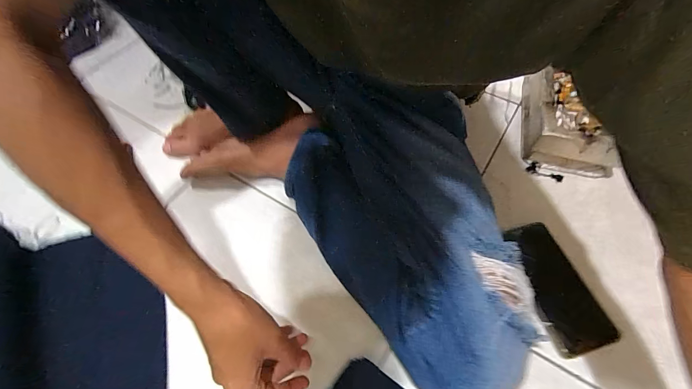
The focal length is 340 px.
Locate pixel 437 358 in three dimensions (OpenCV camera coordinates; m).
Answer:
(0.085, 0.152, 0.311)

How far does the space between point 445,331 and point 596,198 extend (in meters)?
0.376

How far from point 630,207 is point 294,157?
50.8cm

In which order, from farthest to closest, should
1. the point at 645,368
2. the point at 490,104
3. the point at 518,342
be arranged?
the point at 490,104
the point at 645,368
the point at 518,342

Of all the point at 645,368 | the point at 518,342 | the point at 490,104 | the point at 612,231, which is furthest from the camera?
the point at 490,104

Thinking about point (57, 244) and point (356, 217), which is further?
point (57, 244)

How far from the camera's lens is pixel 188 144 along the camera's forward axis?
1.879 ft

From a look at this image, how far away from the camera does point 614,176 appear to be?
52.3cm

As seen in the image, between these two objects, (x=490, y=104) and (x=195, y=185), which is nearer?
(x=195, y=185)

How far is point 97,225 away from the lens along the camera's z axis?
0.245 metres

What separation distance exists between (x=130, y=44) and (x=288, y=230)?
52.4 cm

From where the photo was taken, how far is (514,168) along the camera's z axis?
21.06 inches

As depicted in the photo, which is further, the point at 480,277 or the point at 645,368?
the point at 645,368

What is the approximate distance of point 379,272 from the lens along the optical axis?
38.2cm

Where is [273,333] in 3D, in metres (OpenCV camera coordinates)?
(-0.065, 0.124, 0.298)

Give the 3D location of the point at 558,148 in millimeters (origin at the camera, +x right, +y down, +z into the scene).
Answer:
(308, -67, 486)

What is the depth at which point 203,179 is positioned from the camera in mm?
552

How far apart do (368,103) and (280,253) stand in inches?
9.34

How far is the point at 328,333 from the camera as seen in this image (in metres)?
0.413

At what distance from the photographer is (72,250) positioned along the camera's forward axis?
19.23 inches

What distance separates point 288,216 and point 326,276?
0.369 ft

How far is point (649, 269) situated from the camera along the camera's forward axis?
1.506 feet

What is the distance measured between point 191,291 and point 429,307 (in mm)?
214
